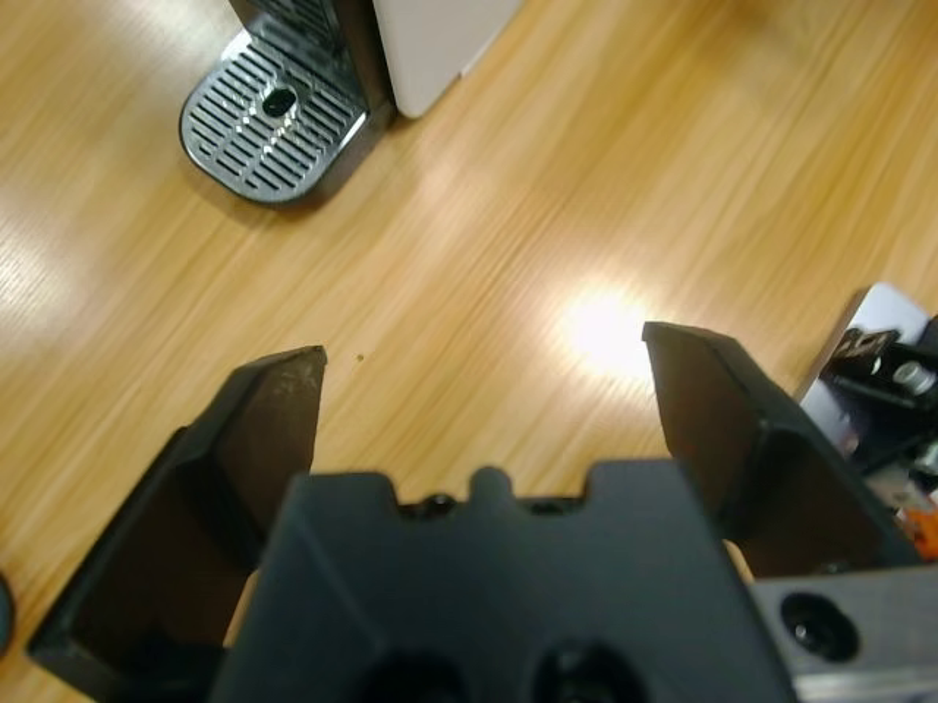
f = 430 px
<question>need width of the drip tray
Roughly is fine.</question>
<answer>The drip tray: about 82 millimetres.</answer>
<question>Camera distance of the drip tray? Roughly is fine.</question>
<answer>The depth is 227 millimetres.</answer>
